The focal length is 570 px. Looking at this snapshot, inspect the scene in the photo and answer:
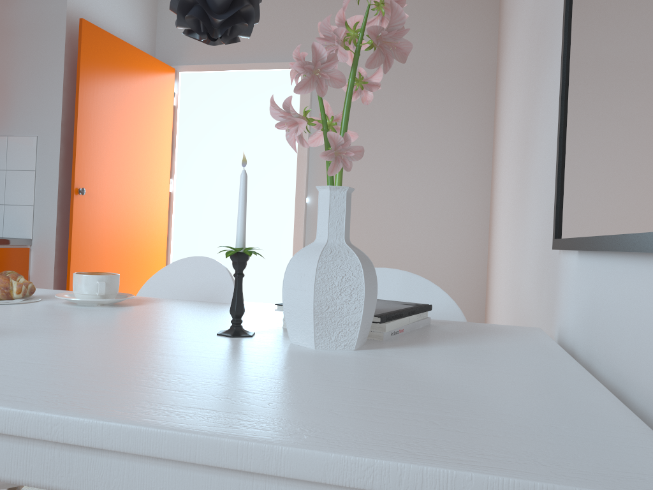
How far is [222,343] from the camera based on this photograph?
83 cm

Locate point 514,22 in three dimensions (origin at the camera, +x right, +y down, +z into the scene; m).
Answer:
(0.85, -0.90, 2.35)

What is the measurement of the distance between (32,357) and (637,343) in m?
0.71

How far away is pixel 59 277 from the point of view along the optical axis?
3023 mm

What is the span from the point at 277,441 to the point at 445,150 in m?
3.14

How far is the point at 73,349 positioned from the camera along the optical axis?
0.74 m

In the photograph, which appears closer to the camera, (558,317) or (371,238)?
(558,317)

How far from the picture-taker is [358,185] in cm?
352

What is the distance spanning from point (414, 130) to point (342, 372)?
2939mm

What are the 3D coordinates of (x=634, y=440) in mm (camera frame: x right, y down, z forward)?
(278, 172, 483)

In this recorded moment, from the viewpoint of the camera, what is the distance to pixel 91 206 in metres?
3.07

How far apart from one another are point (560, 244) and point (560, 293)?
4.9 inches

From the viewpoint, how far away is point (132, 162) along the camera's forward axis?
11.1 ft

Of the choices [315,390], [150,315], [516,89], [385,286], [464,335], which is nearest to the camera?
[315,390]

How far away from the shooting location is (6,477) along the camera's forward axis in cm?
50

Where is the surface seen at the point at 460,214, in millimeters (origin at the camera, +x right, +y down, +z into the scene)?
(901, -143, 3367)

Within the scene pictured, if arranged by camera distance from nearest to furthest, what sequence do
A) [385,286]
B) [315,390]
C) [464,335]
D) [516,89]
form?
[315,390], [464,335], [385,286], [516,89]

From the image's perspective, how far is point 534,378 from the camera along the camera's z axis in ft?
2.30

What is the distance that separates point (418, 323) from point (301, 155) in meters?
2.62

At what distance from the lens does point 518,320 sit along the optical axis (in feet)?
5.77

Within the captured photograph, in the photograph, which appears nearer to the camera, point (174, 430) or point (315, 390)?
point (174, 430)

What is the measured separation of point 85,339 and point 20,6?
9.57 feet

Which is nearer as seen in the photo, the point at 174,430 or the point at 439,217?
the point at 174,430
